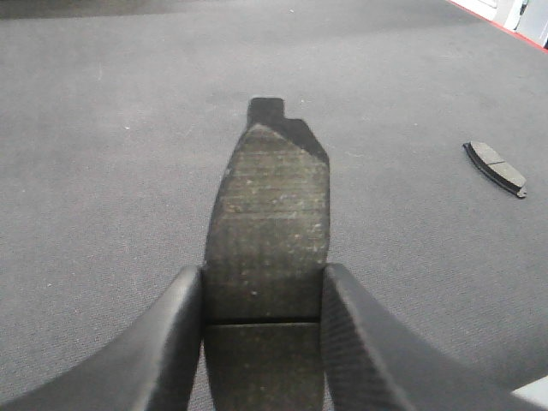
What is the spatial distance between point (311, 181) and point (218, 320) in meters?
0.045

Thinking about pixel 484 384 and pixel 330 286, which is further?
pixel 330 286

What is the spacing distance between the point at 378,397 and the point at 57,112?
0.646 meters

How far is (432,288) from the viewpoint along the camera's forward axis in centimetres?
43.1

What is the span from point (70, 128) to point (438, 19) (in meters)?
0.888

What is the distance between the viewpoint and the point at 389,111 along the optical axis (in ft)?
2.246

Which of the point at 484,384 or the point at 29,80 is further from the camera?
the point at 29,80

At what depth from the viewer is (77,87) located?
671mm

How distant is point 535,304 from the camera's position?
1.399 ft

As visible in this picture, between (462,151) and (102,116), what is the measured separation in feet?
1.717

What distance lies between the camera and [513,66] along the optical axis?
0.850m

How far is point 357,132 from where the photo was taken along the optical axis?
24.84 inches

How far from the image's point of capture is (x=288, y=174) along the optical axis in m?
0.113

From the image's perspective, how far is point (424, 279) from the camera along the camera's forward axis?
0.437m

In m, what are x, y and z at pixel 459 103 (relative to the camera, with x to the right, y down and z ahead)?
(0.334, -0.143, 0.721)

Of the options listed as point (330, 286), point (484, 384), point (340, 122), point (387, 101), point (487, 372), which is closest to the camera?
point (484, 384)

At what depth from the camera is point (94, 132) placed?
1.919 ft

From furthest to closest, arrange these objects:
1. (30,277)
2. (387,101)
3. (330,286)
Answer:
(387,101)
(30,277)
(330,286)

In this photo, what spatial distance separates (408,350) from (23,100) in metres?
0.693

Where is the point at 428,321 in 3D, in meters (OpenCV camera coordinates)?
(0.157, 0.128, 0.403)

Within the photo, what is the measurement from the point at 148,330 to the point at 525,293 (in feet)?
1.521

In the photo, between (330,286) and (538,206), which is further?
(538,206)

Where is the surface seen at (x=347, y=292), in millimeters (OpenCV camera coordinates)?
(19, 24, 96)
